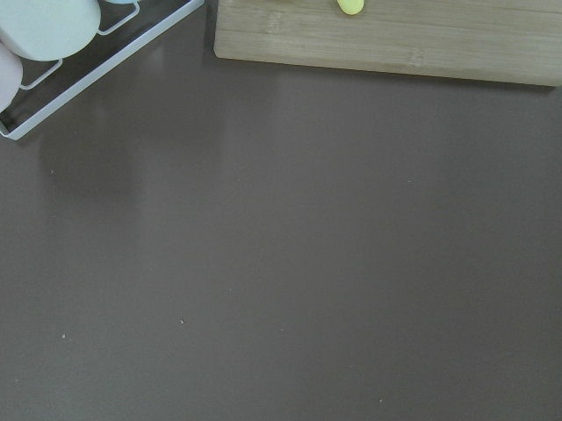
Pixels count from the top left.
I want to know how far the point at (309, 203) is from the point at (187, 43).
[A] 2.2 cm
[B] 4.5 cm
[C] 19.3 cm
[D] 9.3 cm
[C] 19.3 cm
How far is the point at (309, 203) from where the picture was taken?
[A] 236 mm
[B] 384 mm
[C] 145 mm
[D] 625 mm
[B] 384 mm
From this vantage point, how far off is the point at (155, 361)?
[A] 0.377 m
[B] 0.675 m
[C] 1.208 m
[A] 0.377 m
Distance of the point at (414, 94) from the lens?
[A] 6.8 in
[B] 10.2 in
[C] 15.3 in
[C] 15.3 in
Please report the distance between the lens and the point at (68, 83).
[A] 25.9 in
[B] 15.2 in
[B] 15.2 in
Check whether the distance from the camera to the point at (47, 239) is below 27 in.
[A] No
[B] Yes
[B] Yes
